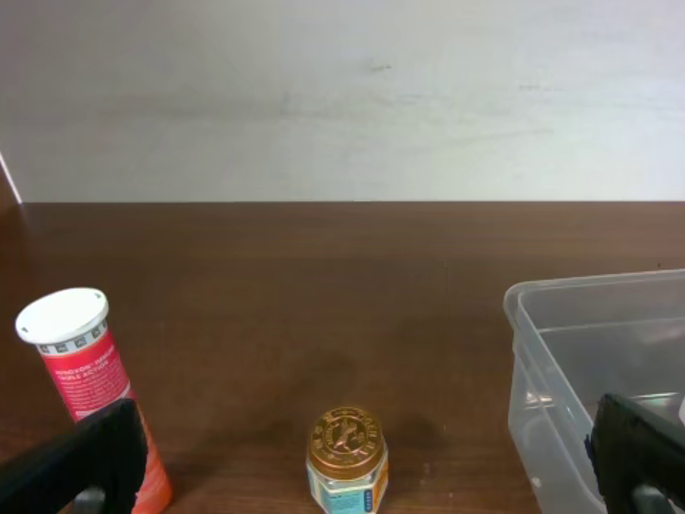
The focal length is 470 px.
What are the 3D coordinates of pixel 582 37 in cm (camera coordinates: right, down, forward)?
(27.7, -25.3, 51.3)

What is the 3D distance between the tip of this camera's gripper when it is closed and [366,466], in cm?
15.3

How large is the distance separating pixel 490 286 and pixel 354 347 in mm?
155

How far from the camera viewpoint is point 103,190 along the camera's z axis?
70.4 cm

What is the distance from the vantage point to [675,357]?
30.6 cm

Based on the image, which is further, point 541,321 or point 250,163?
point 250,163

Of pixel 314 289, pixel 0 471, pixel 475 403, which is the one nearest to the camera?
pixel 0 471

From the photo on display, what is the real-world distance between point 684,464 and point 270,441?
0.275 meters

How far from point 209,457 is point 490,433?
0.597 feet

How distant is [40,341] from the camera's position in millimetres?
197

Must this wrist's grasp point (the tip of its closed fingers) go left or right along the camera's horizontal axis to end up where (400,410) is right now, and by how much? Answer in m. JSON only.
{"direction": "right", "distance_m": 0.035}

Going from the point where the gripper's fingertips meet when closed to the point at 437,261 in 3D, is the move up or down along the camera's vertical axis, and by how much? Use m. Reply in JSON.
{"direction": "up", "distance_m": 0.029}

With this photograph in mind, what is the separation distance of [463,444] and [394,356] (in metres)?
0.094

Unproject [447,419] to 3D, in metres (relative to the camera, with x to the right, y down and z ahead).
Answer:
(0.072, 0.110, 0.311)

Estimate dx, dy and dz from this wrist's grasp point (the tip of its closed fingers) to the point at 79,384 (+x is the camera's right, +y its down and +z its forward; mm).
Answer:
(-121, 22, 116)

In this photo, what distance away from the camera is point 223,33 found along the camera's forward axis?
0.572m

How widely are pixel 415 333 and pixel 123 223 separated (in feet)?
1.458

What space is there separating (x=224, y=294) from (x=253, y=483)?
0.711ft

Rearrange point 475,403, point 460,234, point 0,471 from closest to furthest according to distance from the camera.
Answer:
point 0,471 < point 475,403 < point 460,234

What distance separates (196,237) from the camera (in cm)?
58.3

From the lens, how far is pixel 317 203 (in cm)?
65.2

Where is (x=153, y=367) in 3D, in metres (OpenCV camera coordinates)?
(-0.150, 0.088, 0.378)

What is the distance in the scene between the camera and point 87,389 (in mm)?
212

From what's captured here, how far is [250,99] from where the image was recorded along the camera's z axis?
606 millimetres

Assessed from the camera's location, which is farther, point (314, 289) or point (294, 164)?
point (294, 164)

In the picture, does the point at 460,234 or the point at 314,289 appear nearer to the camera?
the point at 314,289

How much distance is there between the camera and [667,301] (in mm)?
284
